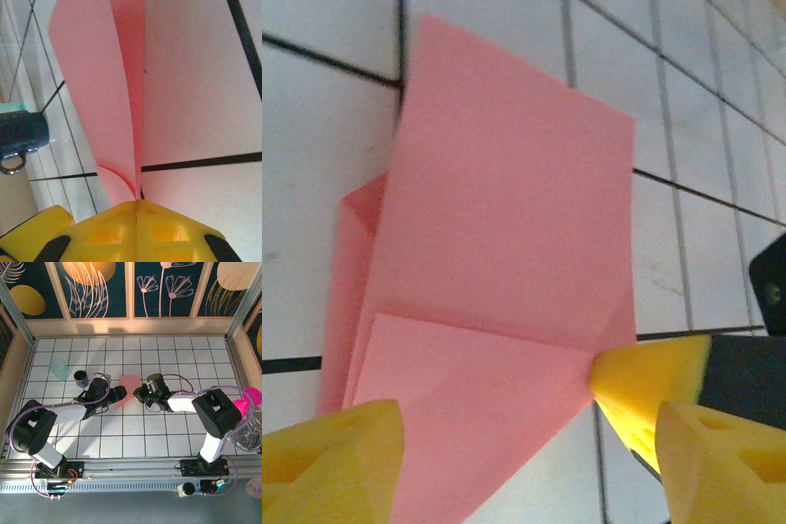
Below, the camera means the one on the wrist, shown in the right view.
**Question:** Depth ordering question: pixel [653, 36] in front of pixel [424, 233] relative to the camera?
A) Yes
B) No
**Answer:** B

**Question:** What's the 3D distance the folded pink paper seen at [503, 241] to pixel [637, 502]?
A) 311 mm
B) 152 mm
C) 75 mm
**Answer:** B

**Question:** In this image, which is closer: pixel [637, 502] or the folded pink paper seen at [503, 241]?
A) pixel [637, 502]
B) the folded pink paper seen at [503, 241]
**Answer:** B

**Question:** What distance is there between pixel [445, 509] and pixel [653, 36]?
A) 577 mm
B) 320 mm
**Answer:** B

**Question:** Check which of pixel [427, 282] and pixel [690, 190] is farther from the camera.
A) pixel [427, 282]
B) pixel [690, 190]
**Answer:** B

